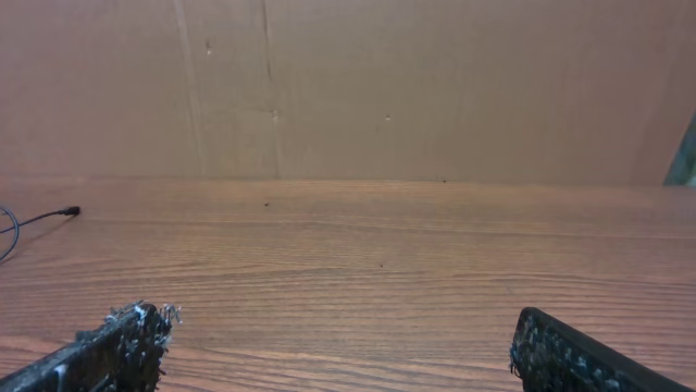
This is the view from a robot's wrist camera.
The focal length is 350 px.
What's the depth of point (632, 23) in this frame?
A) 500 mm B) 240 mm
A)

Say the depth of point (41, 101).
A) 414 mm B) 630 mm
B)

Depth to point (221, 288), please.
A) 379 mm B) 130 mm C) 222 mm
A)

What's the camera depth reading for point (283, 193)?
A) 589 mm B) 280 mm C) 1238 mm D) 133 mm
A)

Quick one: depth of point (324, 133)?
A) 607 mm B) 1038 mm
A)

